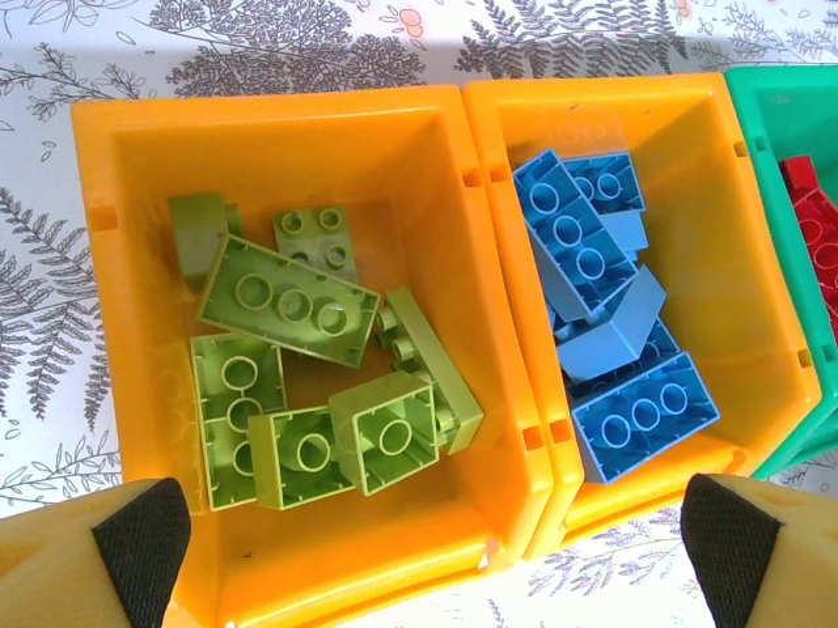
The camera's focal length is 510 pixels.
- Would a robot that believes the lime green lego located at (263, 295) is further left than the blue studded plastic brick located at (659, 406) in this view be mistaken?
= no
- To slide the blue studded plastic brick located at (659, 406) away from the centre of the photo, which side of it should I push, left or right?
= left
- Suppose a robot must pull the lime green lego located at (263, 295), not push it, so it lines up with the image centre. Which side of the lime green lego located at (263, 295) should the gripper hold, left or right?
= right
